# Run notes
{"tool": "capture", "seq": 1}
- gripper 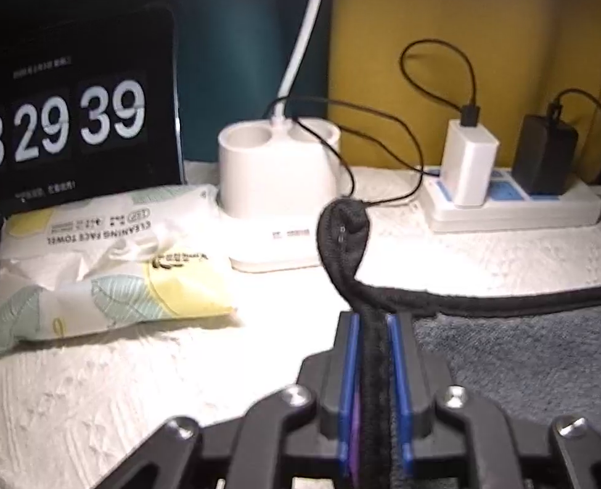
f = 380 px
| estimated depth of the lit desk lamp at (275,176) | 0.270 meters |
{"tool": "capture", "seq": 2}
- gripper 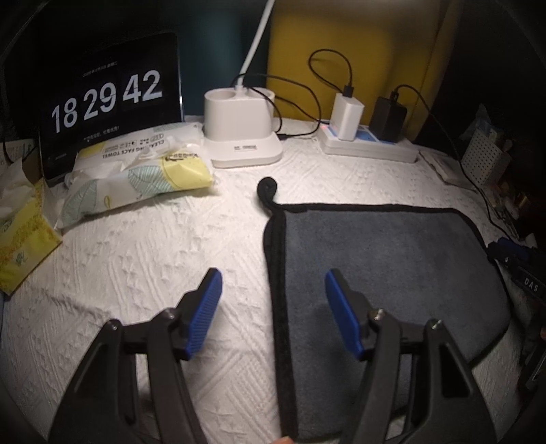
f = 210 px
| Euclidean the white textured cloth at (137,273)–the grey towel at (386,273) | 0.206 meters |
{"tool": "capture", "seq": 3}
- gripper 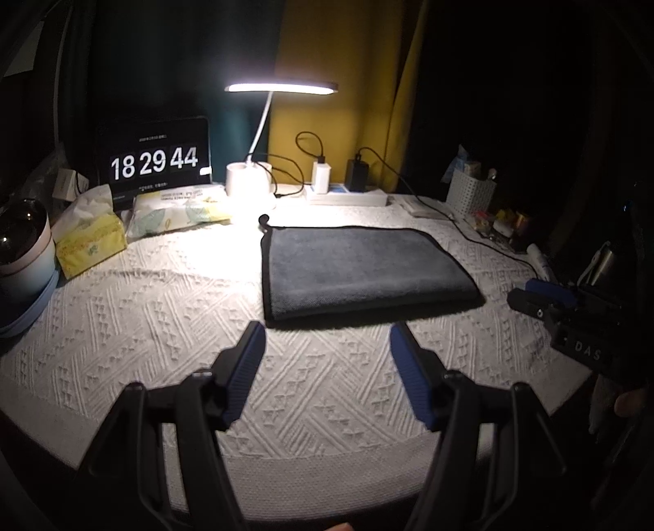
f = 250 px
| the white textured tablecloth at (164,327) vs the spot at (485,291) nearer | The white textured tablecloth at (164,327) |
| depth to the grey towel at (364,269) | 0.335 meters |
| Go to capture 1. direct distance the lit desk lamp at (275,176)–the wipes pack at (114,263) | 0.128 meters |
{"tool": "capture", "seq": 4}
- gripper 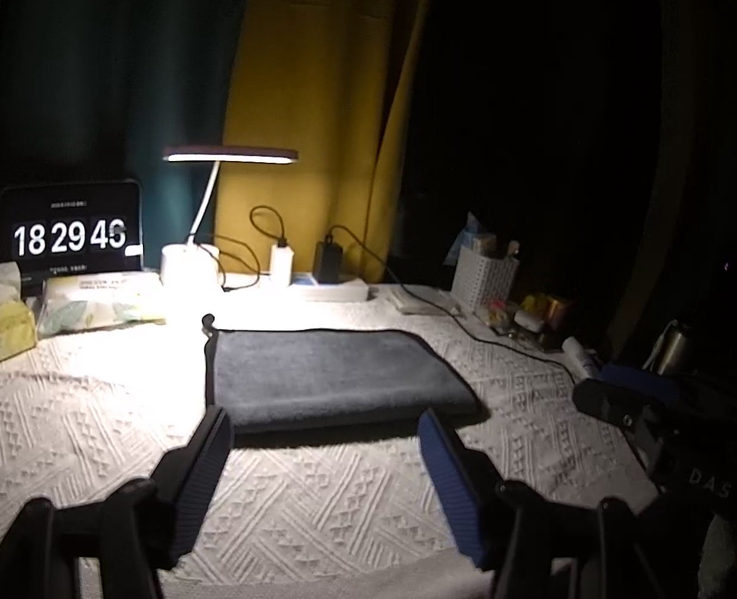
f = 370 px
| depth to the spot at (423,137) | 0.657 meters |
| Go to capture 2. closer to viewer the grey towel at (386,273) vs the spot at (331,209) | The grey towel at (386,273) |
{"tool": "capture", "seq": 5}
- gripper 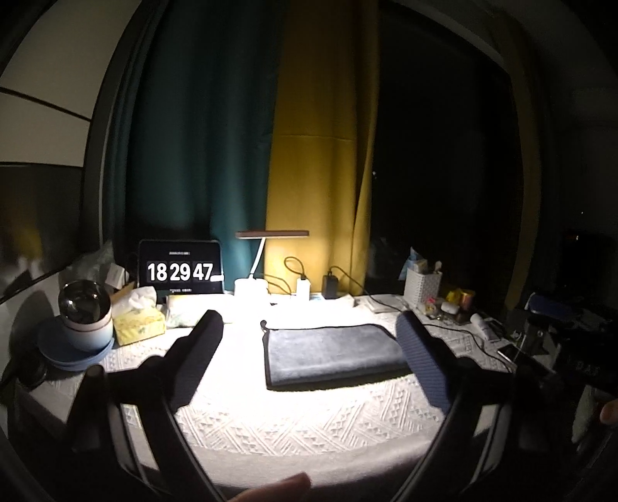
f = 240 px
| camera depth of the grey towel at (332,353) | 0.451 meters |
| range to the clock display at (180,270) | 0.583 meters |
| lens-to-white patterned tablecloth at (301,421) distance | 0.282 meters |
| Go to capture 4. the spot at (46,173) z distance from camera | 0.406 meters |
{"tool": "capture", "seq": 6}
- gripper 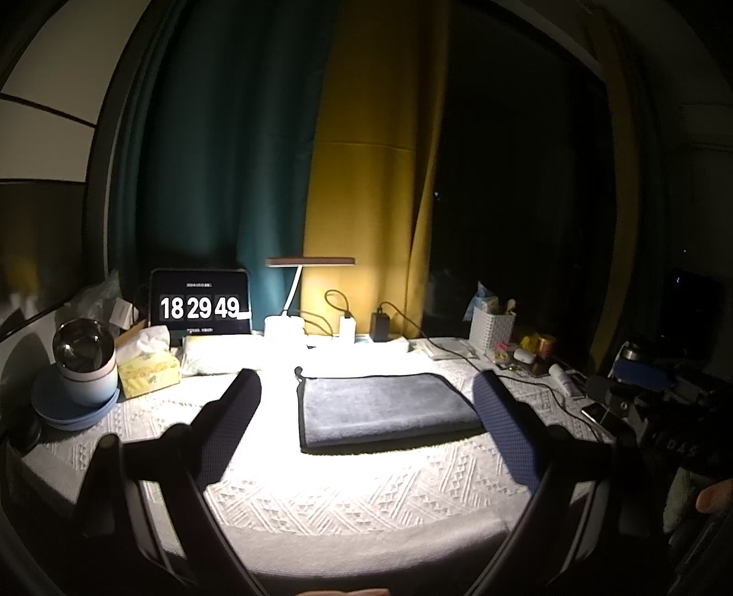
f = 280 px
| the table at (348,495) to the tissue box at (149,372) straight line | 0.371 meters |
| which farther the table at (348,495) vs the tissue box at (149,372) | The tissue box |
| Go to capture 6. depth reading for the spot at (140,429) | 0.278 meters |
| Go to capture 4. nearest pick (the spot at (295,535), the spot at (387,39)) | The spot at (295,535) |
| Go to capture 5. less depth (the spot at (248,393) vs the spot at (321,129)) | The spot at (248,393) |
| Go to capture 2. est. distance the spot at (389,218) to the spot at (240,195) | 0.160 meters |
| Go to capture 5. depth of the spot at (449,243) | 0.850 meters |
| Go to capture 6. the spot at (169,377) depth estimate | 0.394 meters |
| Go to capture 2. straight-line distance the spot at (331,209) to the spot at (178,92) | 0.249 meters |
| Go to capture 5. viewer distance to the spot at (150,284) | 0.528 meters |
